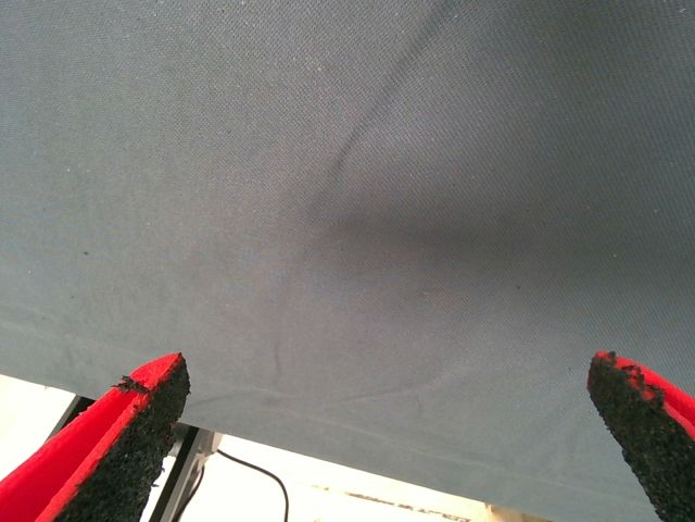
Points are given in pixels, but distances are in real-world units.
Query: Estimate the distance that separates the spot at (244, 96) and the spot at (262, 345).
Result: 124mm.
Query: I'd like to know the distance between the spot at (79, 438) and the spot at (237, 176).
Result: 104mm.
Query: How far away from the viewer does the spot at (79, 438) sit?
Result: 68mm.
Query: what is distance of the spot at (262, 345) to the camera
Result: 211mm.
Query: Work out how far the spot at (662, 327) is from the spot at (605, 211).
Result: 66mm.
